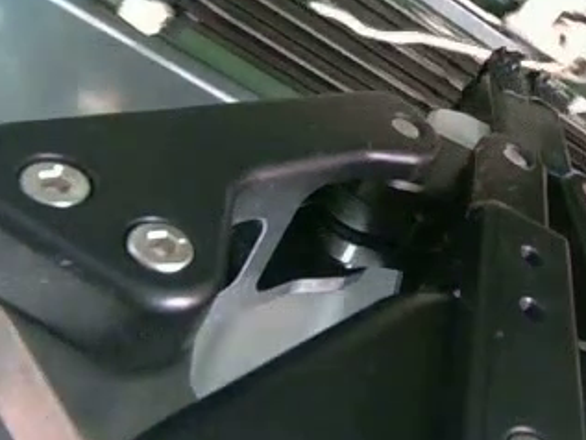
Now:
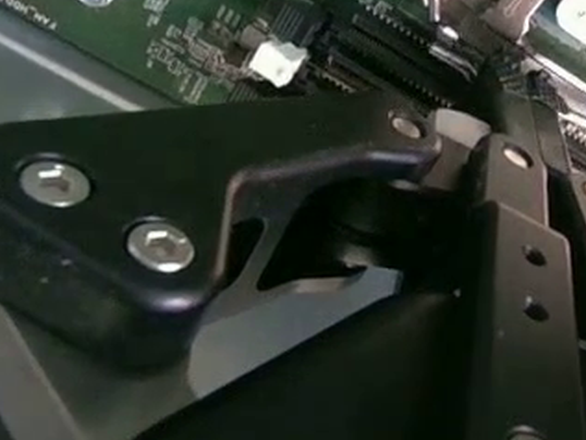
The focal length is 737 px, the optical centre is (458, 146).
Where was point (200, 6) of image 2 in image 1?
out of view
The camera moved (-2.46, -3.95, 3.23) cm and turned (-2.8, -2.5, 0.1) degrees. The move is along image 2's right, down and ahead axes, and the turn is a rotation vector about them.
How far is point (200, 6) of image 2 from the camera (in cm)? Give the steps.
In image 1: out of view, so can't triangulate
Estimated depth ≈ 15.7 cm
